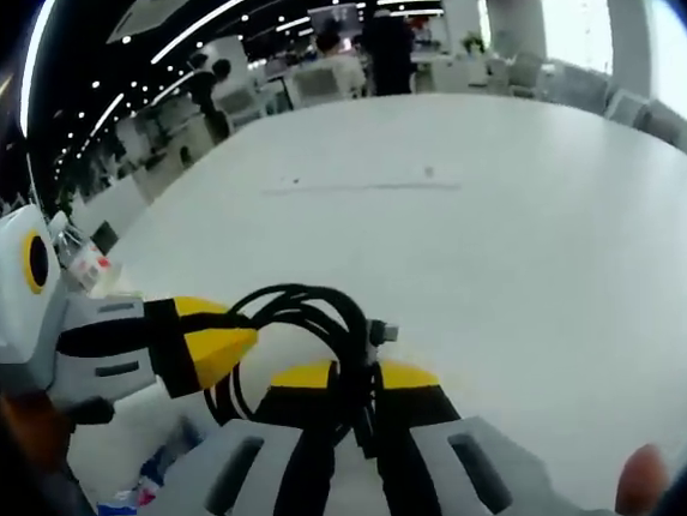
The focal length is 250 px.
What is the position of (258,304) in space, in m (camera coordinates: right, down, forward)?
(-0.080, 0.043, 0.227)

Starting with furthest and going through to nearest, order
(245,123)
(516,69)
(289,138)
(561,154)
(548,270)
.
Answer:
1. (245,123)
2. (516,69)
3. (289,138)
4. (561,154)
5. (548,270)

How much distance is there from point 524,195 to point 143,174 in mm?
5921

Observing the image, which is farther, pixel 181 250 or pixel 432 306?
pixel 181 250

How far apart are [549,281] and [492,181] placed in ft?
0.53

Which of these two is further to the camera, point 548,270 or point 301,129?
point 301,129

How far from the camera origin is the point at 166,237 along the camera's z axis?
0.39 m

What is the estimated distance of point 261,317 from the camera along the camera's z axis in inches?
6.14

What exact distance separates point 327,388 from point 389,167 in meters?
0.33

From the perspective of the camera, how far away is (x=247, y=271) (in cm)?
26.3

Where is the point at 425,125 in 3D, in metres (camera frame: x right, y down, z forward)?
(0.166, -0.273, 0.454)

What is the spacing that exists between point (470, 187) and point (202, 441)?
0.38m

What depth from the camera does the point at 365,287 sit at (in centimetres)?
21.4

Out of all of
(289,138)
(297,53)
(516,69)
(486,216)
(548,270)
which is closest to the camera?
(548,270)

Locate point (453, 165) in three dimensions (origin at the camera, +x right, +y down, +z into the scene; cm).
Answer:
(15.6, -13.1, 31.9)

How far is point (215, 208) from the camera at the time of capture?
400 mm

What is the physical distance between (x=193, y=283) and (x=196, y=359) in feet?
0.67

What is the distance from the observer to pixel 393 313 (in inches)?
7.48

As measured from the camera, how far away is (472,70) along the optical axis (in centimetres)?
195.6

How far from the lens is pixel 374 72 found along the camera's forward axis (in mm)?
1995

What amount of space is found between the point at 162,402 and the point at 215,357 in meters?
0.15

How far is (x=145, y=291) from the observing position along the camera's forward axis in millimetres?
289

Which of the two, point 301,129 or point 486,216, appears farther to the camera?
point 301,129
